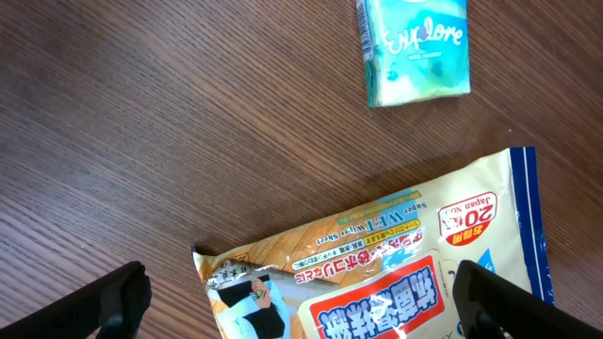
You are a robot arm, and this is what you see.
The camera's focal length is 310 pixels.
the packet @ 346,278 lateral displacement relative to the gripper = 3 cm to the right
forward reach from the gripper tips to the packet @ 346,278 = 6 cm
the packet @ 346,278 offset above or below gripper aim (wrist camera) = 7 cm down
